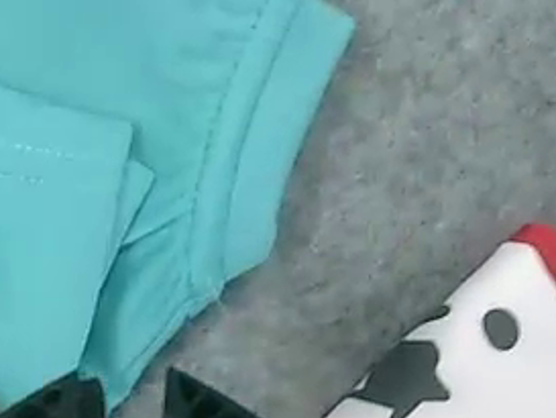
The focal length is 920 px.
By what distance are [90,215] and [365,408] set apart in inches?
3.26

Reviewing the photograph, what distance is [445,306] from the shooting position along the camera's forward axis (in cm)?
24.5

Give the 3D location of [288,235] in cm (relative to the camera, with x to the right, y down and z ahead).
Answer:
(0.3, 0.7, 24.7)

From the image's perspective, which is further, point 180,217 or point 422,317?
point 422,317

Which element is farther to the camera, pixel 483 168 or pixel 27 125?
pixel 483 168

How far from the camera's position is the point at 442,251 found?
26.4cm

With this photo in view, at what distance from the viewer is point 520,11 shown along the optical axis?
261 millimetres

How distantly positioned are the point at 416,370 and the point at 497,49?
89 mm

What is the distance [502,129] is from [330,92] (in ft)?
0.169

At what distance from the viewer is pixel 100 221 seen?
0.217 metres

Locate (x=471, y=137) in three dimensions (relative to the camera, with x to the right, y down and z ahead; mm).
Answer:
(52, -19, 262)

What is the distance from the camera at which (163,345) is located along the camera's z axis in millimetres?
239

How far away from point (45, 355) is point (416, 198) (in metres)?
0.110

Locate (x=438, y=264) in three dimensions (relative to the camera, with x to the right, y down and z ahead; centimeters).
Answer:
(4.4, 1.6, 26.4)

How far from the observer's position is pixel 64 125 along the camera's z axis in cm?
22.1

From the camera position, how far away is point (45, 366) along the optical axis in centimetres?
20.8

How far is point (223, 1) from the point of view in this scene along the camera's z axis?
0.757 ft

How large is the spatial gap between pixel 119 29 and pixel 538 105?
0.389 ft

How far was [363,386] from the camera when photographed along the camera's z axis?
0.238 meters
